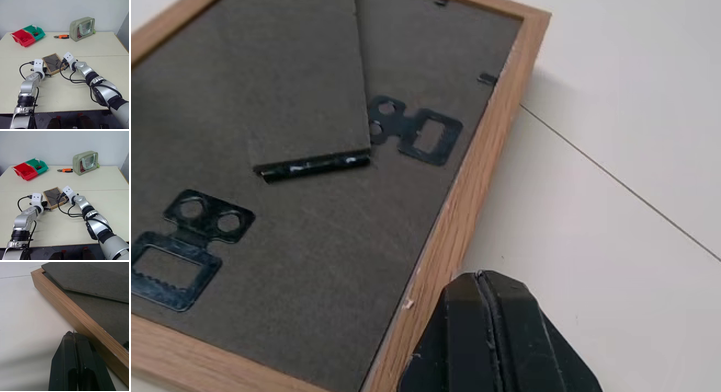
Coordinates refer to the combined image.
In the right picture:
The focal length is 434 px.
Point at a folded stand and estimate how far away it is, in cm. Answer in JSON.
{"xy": [299, 73], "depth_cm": 14.2}
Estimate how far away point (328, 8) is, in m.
0.158
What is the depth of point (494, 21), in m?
0.180
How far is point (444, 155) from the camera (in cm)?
13.6
